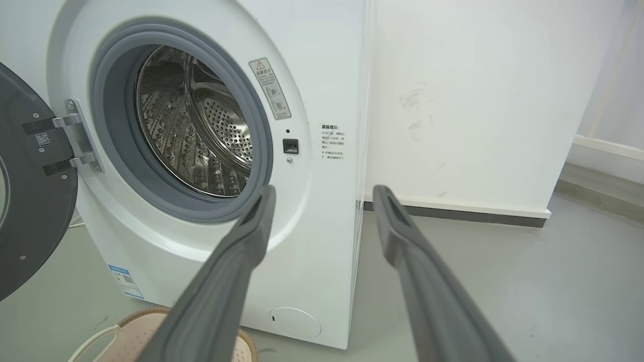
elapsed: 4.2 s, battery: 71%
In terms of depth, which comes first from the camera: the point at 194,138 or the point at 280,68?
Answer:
The point at 280,68
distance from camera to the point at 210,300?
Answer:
6cm
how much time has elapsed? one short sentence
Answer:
4.2 seconds have elapsed.
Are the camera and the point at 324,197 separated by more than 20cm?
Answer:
Yes
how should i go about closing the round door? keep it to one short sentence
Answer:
swing it gently on its hinge and push until it latches, making sure nothing is caught in the seal.
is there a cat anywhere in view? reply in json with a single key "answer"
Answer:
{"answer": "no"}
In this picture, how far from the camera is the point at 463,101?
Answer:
79cm
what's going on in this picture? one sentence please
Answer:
a gripper's two grey fingers point toward a white front-loading washing machine with its door open, with a basket on the grey floor below and a white wall or panel behind.
